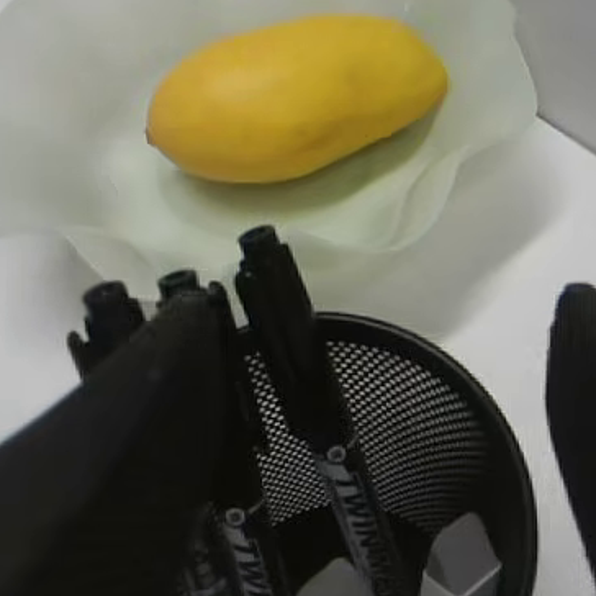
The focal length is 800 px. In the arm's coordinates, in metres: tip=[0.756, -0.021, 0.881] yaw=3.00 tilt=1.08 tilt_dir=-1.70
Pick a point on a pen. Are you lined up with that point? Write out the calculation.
Pen: at (269, 282)
Where the gripper would land if it went straight down: (389, 574)
Gap right in the picture ~ -0.021 m
Gap up in the picture ~ 0.022 m
Picture right, in the arm's axes = (cos(yaw), sin(yaw)) = (cos(3.00), sin(3.00)) = (-0.990, 0.141)
Picture up, in the arm's axes = (-sin(yaw), cos(yaw)) = (-0.141, -0.990)
Move = gap right * picture right + gap up * picture up = -0.021 * (-0.990, 0.141) + 0.022 * (-0.141, -0.990) = (0.018, -0.025) m
Target = tip + move = (0.756, -0.021) + (0.018, -0.025) = (0.774, -0.046) m
Length of the move = sqrt(0.018**2 + (-0.025)**2) = 0.031 m
Lined up (within 0.02 m)? 0.031 >= 0.02, so no
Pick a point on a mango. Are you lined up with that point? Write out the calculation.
Mango: at (272, 102)
Where the gripper would land if it went straight down: (389, 574)
Gap right in the picture ~ -0.042 m
Gap up in the picture ~ 0.156 m
Picture right, in the arm's axes = (cos(yaw), sin(yaw)) = (cos(3.00), sin(3.00)) = (-0.990, 0.141)
Picture up, in the arm's axes = (-sin(yaw), cos(yaw)) = (-0.141, -0.990)
Move = gap right * picture right + gap up * picture up = -0.042 * (-0.990, 0.141) + 0.156 * (-0.141, -0.990) = (0.020, -0.160) m
Target = tip + move = (0.756, -0.021) + (0.020, -0.160) = (0.776, -0.181) m
Length of the move = sqrt(0.020**2 + (-0.160)**2) = 0.161 m
Lined up (within 0.02 m)? 0.161 >= 0.02, so no
